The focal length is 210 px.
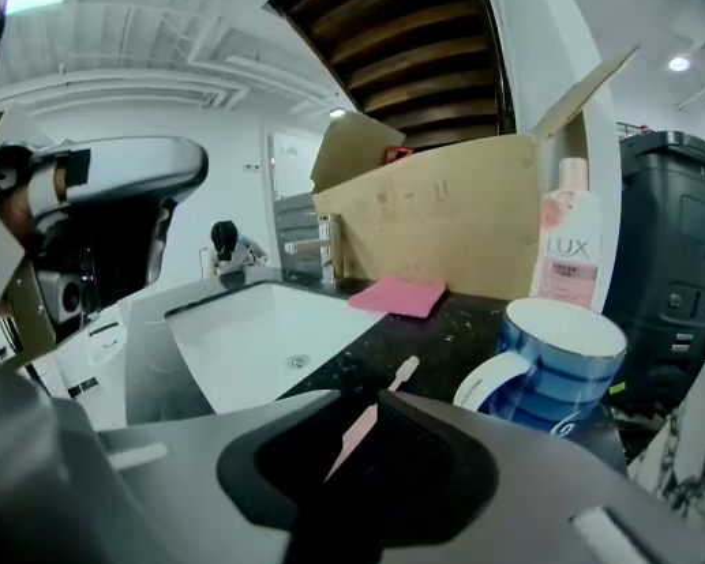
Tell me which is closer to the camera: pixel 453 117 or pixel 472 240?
pixel 472 240

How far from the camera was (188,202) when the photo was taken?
5.834ft

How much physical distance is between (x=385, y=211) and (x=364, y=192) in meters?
0.063

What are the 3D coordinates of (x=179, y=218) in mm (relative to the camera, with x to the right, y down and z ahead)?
(-1764, -661, 1733)

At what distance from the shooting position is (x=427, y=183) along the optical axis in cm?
32.9

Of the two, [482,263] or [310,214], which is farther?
[310,214]

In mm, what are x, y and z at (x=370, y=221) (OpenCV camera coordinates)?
(38, -133, 442)

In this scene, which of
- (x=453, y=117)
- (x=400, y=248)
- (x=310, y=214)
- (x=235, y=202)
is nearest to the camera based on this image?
(x=400, y=248)

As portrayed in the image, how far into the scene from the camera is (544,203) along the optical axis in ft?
0.516

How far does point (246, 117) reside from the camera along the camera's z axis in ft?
6.578

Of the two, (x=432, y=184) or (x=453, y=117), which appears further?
(x=453, y=117)

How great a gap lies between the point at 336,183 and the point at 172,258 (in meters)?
2.118

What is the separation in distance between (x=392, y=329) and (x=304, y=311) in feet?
0.912

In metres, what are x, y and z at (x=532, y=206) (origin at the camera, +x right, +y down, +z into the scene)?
(0.269, -0.119, 0.240)

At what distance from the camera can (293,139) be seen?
2.529m

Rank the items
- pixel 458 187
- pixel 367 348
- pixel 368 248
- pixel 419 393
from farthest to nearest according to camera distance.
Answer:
pixel 368 248 > pixel 458 187 > pixel 367 348 > pixel 419 393

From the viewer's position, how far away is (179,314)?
1.354ft

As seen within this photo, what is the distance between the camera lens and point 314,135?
2.745 metres

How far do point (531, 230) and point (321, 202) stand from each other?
1.532ft

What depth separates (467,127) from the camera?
4.942 ft

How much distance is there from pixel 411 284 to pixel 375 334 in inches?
7.68

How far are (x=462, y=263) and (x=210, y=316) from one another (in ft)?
1.905

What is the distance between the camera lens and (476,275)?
1.127ft
